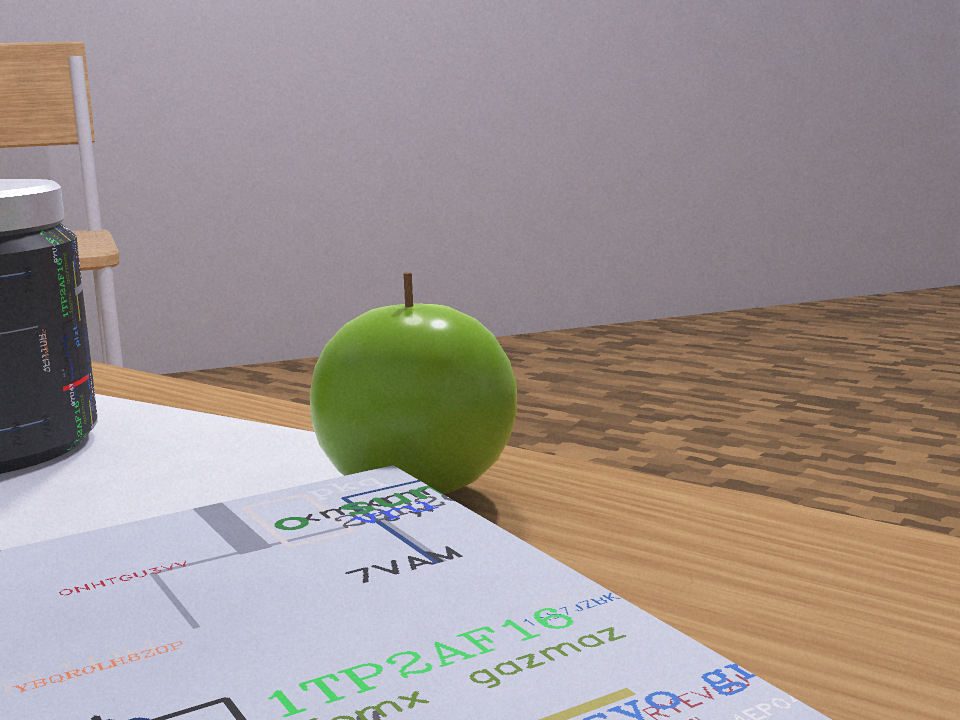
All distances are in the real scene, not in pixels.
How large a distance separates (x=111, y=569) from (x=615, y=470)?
18.1cm

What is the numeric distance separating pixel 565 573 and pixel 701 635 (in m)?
0.046

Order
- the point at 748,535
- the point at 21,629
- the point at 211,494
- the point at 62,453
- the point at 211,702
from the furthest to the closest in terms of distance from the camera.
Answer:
the point at 62,453 → the point at 211,494 → the point at 748,535 → the point at 21,629 → the point at 211,702

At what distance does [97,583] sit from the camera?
0.247 m

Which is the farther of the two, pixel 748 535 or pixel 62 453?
pixel 62 453

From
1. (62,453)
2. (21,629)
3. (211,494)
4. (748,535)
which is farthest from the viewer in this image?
(62,453)

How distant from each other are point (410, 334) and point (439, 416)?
2.6 centimetres

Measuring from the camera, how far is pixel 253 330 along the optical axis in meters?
3.182

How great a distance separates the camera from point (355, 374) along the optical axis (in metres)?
0.330

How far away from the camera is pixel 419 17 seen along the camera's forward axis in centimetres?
315.8

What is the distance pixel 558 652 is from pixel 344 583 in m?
0.054

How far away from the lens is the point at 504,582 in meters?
0.240

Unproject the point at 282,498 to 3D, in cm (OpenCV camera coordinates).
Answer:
(-5.0, 3.5, 29.4)

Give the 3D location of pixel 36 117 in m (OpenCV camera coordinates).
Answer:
(-0.917, -0.501, 2.379)

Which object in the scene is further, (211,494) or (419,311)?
(211,494)

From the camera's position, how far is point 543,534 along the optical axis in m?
0.331

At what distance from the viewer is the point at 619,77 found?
3.398m

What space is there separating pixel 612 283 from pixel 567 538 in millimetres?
3240

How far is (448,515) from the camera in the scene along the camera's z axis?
0.278 meters

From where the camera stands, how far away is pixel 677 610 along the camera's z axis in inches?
11.06

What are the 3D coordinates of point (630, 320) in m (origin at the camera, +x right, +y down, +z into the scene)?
(0.468, -0.123, 3.580)

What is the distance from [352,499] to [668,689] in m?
0.117

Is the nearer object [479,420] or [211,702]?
[211,702]
